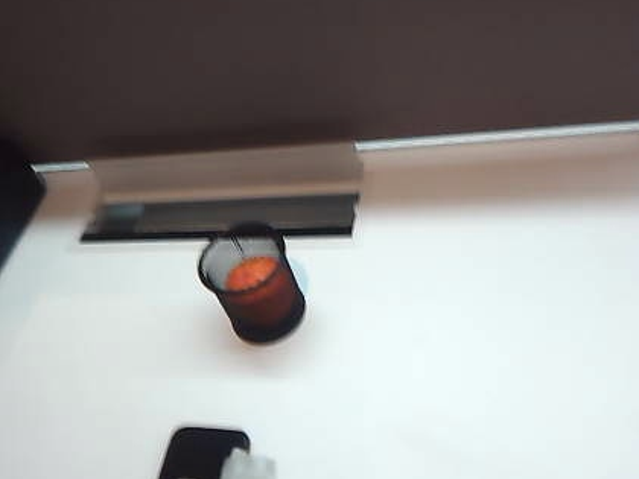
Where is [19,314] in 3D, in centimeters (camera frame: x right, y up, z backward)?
(-37.2, -9.2, -83.7)

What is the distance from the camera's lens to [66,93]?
33.42 inches

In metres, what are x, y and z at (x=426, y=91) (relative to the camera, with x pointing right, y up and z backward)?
(0.116, 0.161, -0.765)

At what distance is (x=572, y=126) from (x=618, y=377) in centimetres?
31.4

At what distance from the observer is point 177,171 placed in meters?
0.893

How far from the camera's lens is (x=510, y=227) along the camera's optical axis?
741mm

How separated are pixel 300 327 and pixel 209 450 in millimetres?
156

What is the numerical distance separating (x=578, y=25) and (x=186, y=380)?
1.704ft

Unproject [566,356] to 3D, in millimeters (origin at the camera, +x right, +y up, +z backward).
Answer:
(219, -104, -633)

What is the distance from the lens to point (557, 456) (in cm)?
57.8

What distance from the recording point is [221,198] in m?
0.888

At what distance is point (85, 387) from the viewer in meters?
0.739

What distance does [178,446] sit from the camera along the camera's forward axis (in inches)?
25.69

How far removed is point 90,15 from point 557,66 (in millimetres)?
493

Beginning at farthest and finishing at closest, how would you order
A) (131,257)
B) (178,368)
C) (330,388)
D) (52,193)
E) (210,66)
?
(52,193) > (131,257) > (210,66) > (178,368) > (330,388)

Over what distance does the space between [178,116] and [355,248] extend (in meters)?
0.282

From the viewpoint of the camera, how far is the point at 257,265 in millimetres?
694

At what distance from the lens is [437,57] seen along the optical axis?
2.376ft

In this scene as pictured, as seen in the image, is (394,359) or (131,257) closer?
(394,359)

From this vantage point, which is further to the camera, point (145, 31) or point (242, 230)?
point (145, 31)

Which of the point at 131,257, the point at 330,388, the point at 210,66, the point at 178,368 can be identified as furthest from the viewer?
the point at 131,257

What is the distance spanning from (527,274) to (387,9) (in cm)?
29.5

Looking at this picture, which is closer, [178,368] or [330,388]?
[330,388]
